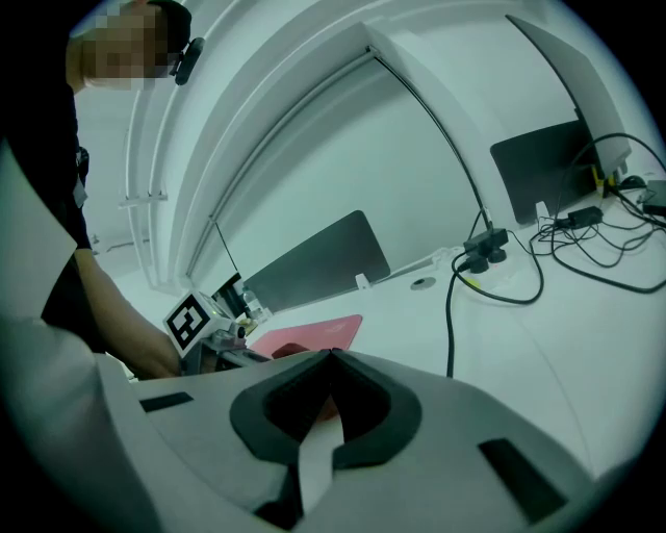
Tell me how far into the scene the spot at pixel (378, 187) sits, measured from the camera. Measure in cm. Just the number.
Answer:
65.8
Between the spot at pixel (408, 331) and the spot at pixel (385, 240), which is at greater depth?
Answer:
spot at pixel (385, 240)
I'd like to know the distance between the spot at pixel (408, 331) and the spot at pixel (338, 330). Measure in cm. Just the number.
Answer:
16.9
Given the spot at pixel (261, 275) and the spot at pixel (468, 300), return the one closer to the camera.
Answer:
spot at pixel (468, 300)
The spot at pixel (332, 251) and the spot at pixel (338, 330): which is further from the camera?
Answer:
spot at pixel (332, 251)
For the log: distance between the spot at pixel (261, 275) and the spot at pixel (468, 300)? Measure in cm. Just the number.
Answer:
80.8
